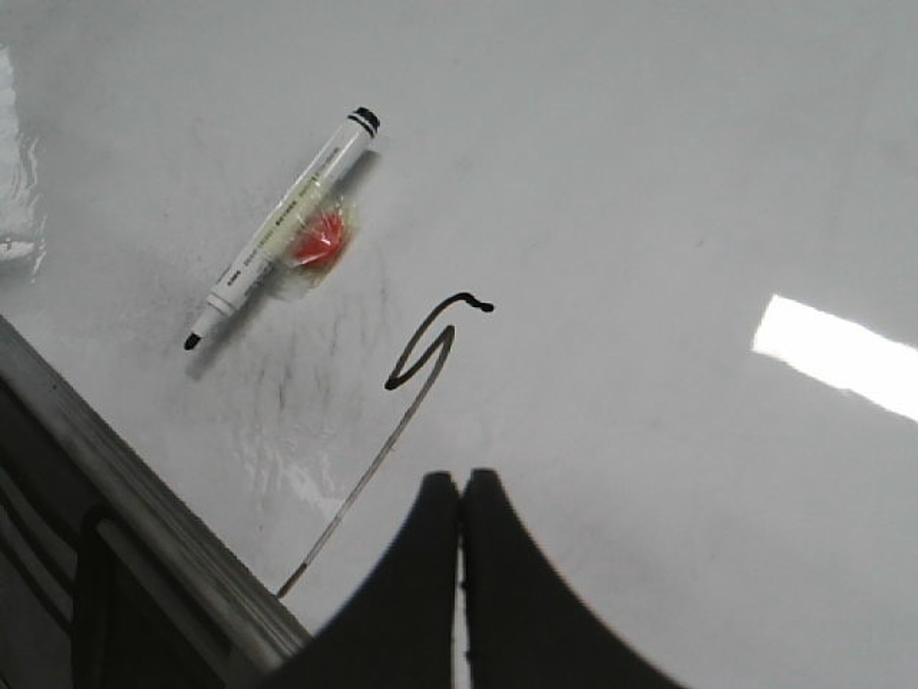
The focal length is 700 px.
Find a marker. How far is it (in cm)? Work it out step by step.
Location: (349, 142)
Endpoints: (185, 349), (372, 113)
Size in pixels = √((372 − 185)² + (349 − 113)²) = 301 px
Real size ≈ 14.7 cm
Distance = focal length × real size / size in pixels = 700 × 14.7 / 301 = 34.2 cm
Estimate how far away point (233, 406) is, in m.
0.32
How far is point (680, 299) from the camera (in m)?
0.27
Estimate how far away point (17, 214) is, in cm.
43.9
